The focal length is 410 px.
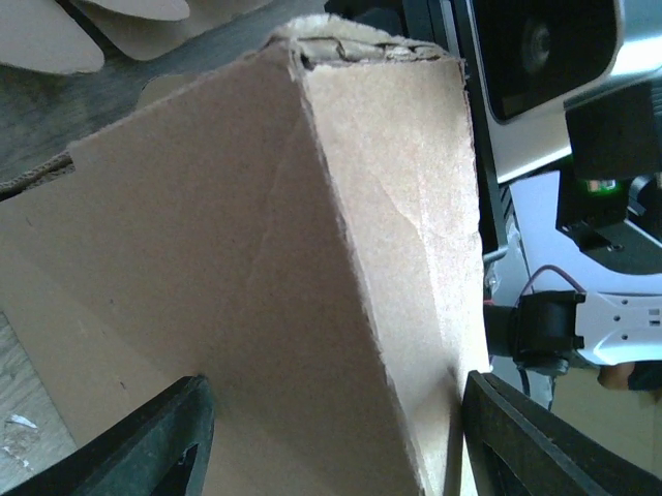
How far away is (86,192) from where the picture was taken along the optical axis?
94mm

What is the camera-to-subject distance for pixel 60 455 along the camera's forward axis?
0.591 ft

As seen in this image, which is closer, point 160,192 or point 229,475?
point 160,192

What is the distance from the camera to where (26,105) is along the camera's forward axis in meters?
0.17

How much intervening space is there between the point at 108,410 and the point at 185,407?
84 mm

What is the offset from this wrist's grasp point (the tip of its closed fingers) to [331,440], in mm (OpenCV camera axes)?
(-1, 2, -16)

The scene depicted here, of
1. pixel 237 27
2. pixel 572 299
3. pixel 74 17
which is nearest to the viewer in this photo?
pixel 74 17

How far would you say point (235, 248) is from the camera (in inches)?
2.85

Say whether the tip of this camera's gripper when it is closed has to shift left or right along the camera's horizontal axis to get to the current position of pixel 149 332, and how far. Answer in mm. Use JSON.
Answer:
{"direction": "left", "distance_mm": 47}

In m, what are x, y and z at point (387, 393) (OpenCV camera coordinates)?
(0.009, 0.024, 0.067)

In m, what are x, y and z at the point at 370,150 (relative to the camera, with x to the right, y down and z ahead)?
(0.006, -0.016, 0.064)

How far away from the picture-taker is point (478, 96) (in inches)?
4.91

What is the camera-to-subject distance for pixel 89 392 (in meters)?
0.14

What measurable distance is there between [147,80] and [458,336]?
0.21 metres

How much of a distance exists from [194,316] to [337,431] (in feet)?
0.13

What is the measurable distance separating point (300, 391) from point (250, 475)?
0.04 meters

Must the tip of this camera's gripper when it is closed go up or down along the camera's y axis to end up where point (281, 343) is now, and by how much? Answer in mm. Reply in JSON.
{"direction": "up", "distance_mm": 17}

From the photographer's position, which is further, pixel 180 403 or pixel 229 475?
pixel 229 475

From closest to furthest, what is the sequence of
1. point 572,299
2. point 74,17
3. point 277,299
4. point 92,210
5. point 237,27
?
point 277,299 < point 92,210 < point 74,17 < point 237,27 < point 572,299

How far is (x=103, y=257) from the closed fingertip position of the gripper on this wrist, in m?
0.07

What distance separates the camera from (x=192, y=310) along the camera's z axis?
0.09 m

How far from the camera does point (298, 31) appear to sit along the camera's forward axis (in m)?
0.06

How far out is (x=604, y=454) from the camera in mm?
57

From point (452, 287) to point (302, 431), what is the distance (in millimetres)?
44

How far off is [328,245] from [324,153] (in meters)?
0.01

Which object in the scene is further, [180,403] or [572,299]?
[572,299]

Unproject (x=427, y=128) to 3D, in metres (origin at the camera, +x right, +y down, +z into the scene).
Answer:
(0.019, -0.025, 0.082)
